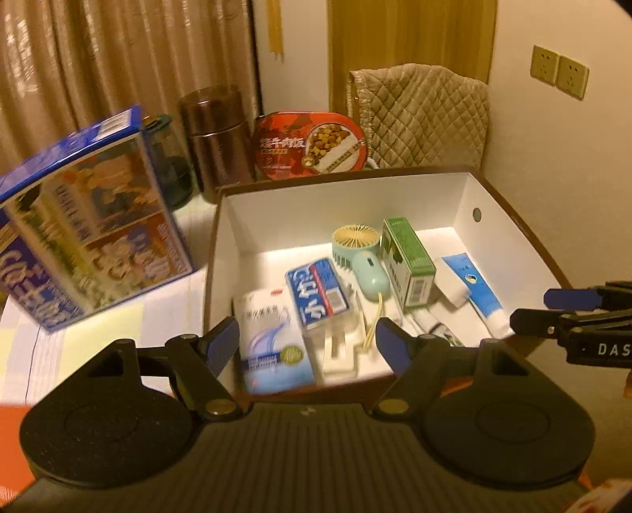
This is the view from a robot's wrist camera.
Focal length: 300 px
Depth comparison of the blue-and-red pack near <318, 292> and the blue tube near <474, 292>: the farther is the blue tube.
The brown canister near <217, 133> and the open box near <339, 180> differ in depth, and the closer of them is the open box.
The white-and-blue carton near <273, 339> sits twenty-eight centimetres from the camera.
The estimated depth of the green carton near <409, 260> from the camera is thirty centimetres.
